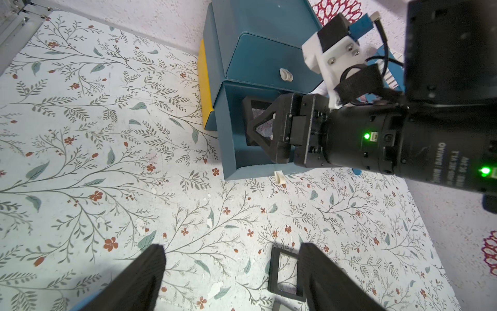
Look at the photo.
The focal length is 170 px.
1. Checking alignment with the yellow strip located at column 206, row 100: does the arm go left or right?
left
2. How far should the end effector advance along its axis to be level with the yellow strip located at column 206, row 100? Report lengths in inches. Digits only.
12.8
